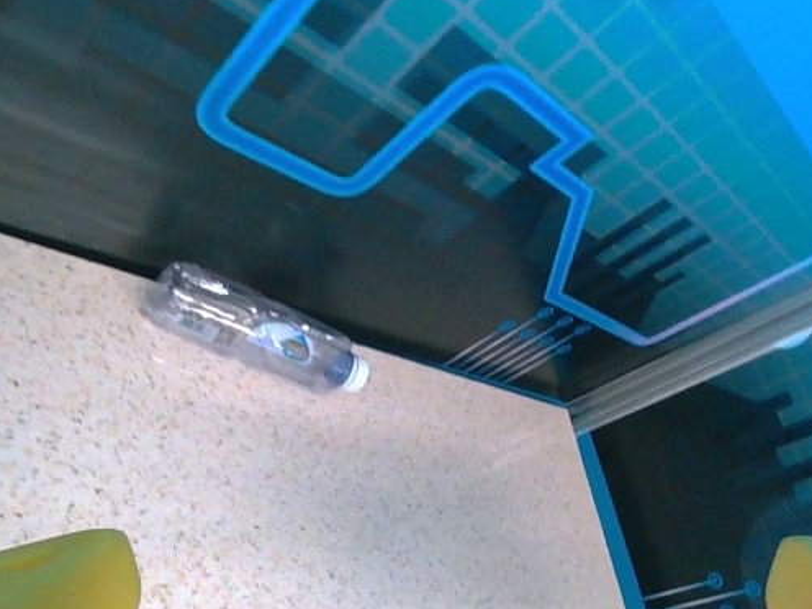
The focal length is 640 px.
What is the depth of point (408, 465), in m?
0.595
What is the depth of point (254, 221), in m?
0.465
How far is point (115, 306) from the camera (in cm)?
45.1
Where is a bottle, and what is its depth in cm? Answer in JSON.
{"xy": [192, 302], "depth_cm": 44.4}
